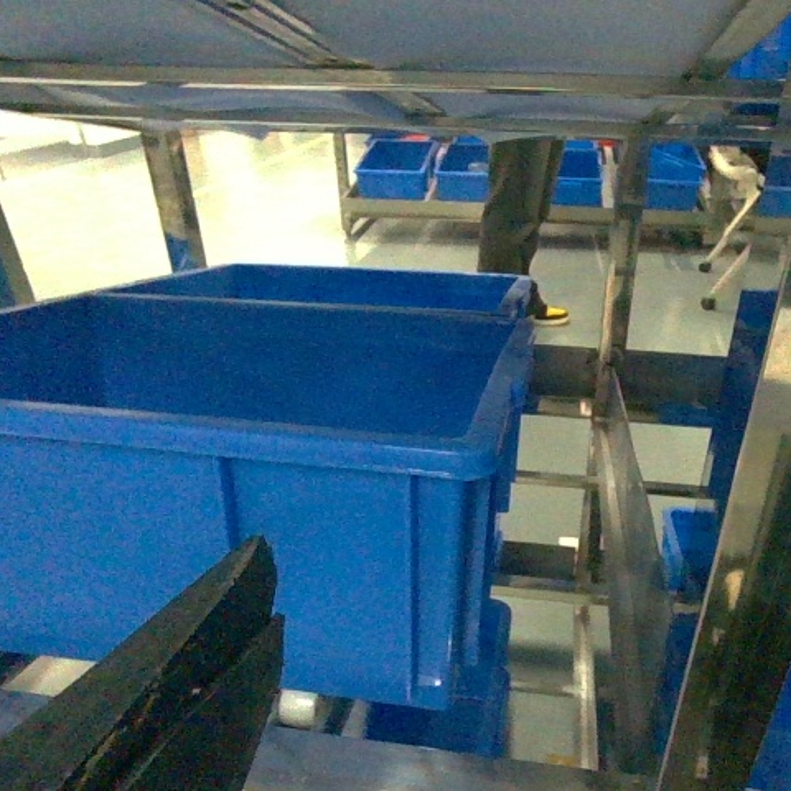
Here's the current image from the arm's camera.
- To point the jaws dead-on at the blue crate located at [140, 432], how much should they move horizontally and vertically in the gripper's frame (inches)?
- left by 7.1in, down by 4.1in
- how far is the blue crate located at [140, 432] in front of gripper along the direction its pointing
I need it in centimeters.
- 20.0cm
